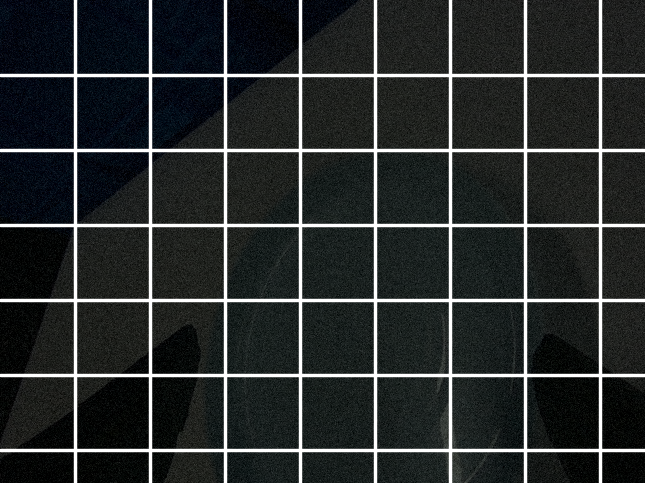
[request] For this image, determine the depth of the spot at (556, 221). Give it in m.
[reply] 0.151
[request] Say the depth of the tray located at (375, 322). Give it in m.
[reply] 0.188
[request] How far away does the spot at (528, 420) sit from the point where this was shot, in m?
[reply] 0.126
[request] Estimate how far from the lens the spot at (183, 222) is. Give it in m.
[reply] 0.378
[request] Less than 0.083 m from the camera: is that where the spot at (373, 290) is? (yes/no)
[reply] no
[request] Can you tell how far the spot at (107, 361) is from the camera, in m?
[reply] 0.396
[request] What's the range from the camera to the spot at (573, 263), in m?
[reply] 0.142
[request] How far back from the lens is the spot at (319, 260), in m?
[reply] 0.226
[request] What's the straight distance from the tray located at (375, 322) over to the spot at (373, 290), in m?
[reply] 0.016
